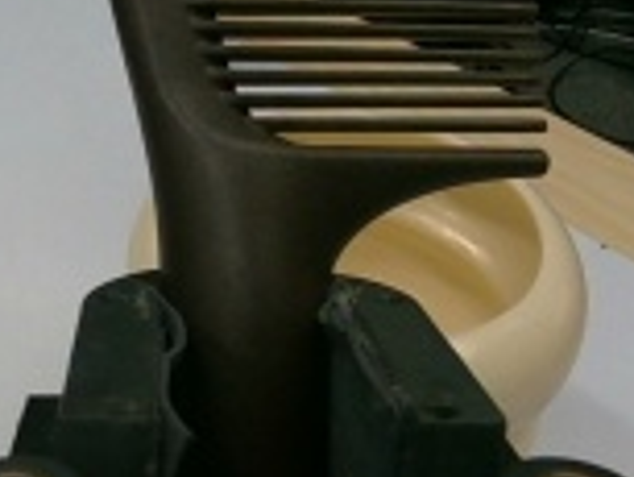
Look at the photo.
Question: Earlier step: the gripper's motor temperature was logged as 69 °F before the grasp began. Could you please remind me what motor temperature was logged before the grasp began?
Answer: 69 °F

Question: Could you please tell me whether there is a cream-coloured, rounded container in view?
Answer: Yes, there is one.

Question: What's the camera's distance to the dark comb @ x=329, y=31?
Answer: 101 mm

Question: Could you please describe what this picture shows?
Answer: A dark wide-toothed comb is held between the dark jaws of a gripper, with a cream-coloured bowl behind it on a pale surface.

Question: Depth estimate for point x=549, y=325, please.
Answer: 191 mm

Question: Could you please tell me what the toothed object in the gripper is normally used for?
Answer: Combing or detangling hair

